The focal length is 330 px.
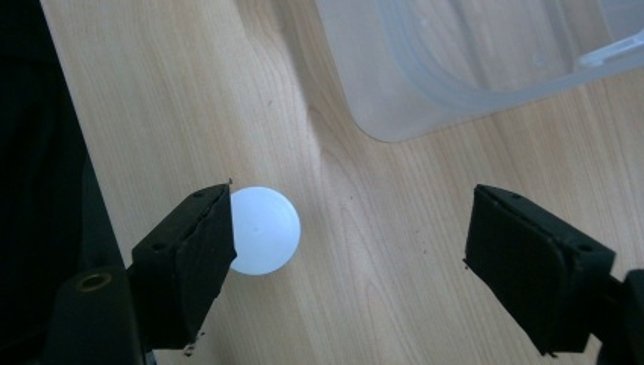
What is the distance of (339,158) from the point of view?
0.697 ft

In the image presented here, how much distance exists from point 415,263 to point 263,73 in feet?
0.513

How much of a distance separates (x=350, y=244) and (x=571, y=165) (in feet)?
0.568

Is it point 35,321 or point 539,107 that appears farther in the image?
point 35,321

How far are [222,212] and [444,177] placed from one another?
171 millimetres

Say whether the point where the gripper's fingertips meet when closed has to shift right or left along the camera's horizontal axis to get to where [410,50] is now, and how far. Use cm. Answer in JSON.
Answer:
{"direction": "right", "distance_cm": 2.3}

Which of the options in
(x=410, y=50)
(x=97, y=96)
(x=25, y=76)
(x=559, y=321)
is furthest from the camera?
(x=25, y=76)

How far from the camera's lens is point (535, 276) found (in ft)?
0.238

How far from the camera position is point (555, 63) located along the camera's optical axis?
24.1 centimetres

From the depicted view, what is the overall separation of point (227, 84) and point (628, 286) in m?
0.203

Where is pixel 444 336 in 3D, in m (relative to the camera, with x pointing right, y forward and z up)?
(0.080, 0.214, -0.101)

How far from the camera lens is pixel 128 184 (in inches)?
7.67

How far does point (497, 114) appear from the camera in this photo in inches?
9.10

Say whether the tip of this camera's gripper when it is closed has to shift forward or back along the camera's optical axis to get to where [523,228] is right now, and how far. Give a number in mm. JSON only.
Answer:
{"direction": "back", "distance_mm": 36}

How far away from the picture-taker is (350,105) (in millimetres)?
216

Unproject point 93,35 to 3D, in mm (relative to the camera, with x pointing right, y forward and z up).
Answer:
(-138, 198, 88)

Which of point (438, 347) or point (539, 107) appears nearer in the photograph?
point (438, 347)

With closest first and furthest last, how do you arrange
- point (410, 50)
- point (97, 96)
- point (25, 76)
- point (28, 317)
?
point (410, 50)
point (97, 96)
point (25, 76)
point (28, 317)

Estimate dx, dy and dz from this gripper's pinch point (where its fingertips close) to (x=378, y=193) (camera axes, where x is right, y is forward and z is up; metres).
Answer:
(0.028, 0.102, -0.001)

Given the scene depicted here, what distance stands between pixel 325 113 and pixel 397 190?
6.9cm

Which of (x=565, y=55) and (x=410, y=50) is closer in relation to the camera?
(x=410, y=50)

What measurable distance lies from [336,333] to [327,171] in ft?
0.333

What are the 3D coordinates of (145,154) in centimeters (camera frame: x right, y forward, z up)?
(-10.6, 19.7, 1.7)

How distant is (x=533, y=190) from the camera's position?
9.09 inches

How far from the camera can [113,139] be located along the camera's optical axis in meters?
0.195

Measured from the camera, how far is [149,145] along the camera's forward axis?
0.198 meters

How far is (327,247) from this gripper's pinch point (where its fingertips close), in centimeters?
10.1
